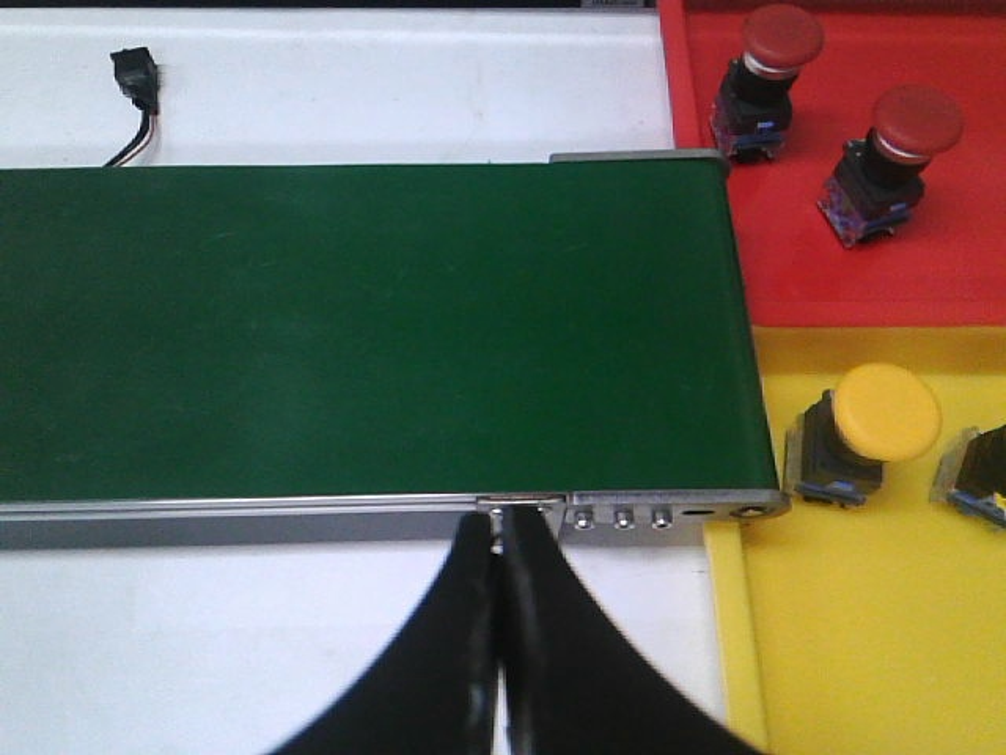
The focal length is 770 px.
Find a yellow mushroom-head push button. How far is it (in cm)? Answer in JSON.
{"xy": [885, 408], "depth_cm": 28.1}
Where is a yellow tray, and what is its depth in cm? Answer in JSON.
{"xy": [860, 620], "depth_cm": 32.1}
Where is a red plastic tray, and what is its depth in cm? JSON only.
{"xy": [937, 274], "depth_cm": 38.9}
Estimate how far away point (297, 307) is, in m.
0.309
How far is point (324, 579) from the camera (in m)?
0.332
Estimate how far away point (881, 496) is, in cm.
34.3
